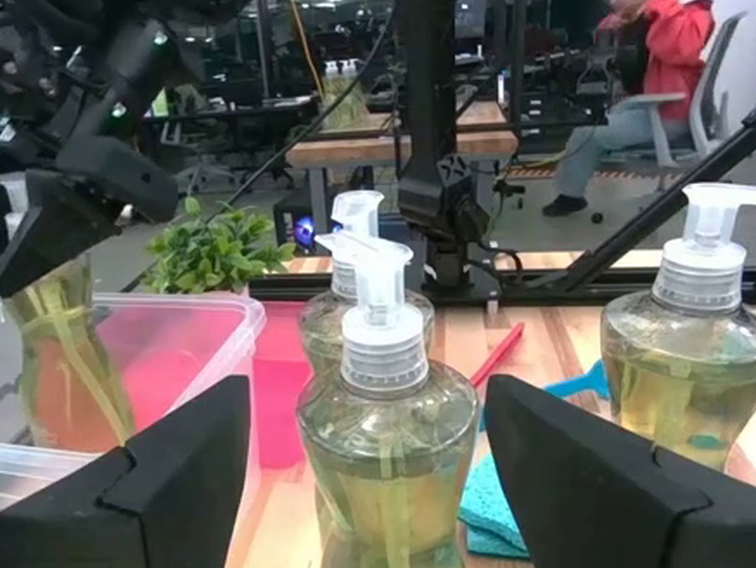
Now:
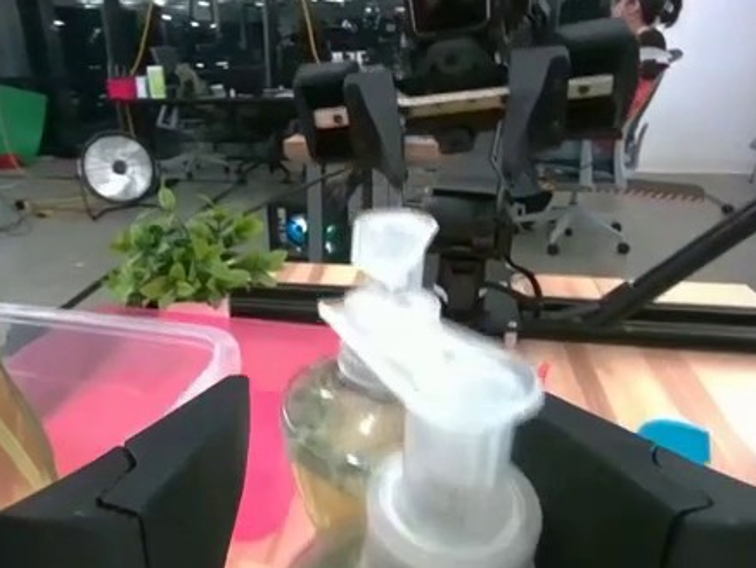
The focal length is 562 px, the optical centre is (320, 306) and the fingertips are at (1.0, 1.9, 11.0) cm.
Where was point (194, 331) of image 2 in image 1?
[229, 300]
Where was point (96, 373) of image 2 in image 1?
[154, 340]
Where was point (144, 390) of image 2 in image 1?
[194, 352]
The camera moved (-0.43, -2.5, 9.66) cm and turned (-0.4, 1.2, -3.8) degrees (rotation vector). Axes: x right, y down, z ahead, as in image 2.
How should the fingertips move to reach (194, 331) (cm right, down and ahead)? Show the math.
Match in image 1: (229, 300)
Lens distortion: small
With the camera's turn undone = (229, 300) rotated by (0.4, -1.2, 3.8) degrees = (218, 290)
Disparity in y = 290 - 331 = -41 px
Pixels from centre = 290 - 306 = -16 px
Depth = (focal length * move down - pixels from centre * move ahead) / disparity = (562 * (-2.5) - (-16) * 9.66) / (-41) = (-1405 - (-154.56)) / (-41) = -1250.44 / (-41) = 30.5 cm
Right of the camera = (x - centre x) * depth / focal length = (194 - 320) * 30.5 / 562 = -6.8 cm
Down from the camera = (y - centre y) * depth / focal length = (331 - 306) * 30.5 / 562 = 1.4 cm
From the fingertips = (right, down, depth) - fingertips = (-6.8, 1.4, 30.5) - (1.0, 1.9, 11.0) = (-7.8, -0.5, 19.5) cm
Between the fingers? no
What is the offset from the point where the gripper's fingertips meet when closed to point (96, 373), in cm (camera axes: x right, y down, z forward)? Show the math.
Match in image 1: (154, 340)
Lens distortion: small
With the camera's turn undone = (154, 340) rotated by (0.4, -1.2, 3.8) degrees = (139, 325)
Disparity in y = 325 - 373 = -48 px
Pixels from centre = 325 - 306 = 19 px
Depth = (focal length * move down - pixels from centre * move ahead) / disparity = (562 * (-2.5) - 19 * 9.66) / (-48) = (-1405 - 183.54) / (-48) = -1588.54 / (-48) = 33.1 cm
Right of the camera = (x - centre x) * depth / focal length = (96 - 320) * 33.1 / 562 = -13.2 cm
Down from the camera = (y - centre y) * depth / focal length = (373 - 306) * 33.1 / 562 = 3.9 cm
From the fingertips = (right, down, depth) - fingertips = (-13.2, 3.9, 33.1) - (1.0, 1.9, 11.0) = (-14.2, 2.0, 22.1) cm
Between the fingers? no
